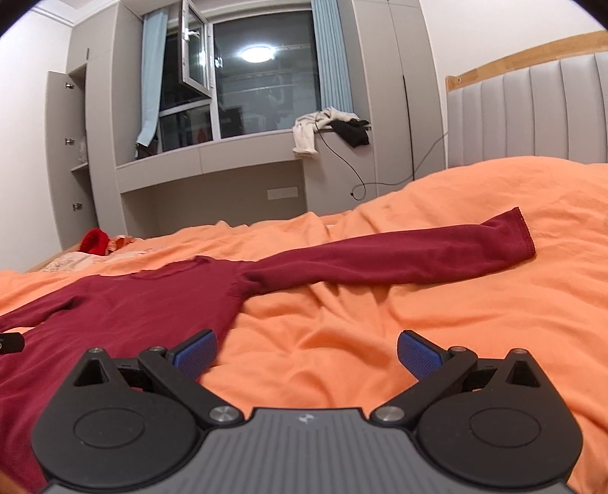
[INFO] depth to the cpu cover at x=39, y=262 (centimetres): not visible
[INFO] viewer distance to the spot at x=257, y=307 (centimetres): 34.2
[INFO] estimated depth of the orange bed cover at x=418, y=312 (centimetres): 27.2
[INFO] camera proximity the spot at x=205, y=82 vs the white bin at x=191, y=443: not in view
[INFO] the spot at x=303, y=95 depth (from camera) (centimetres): 227.5
